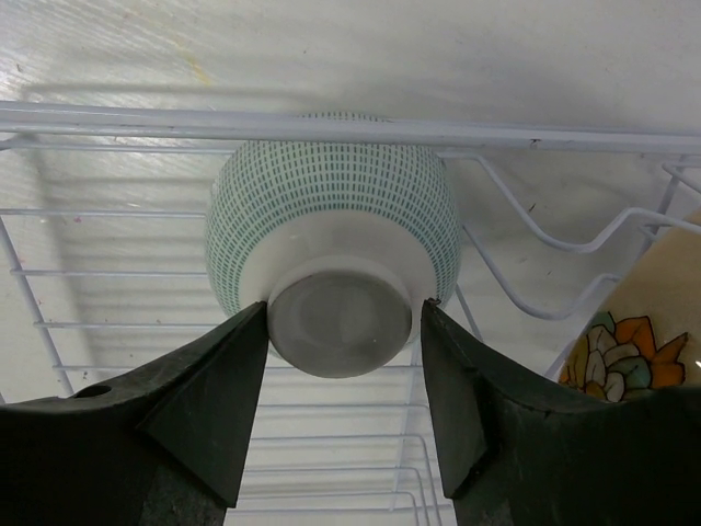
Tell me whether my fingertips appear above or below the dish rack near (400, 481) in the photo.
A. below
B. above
B
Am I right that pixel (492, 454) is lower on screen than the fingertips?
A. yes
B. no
A
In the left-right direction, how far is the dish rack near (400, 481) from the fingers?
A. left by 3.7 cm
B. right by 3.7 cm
B
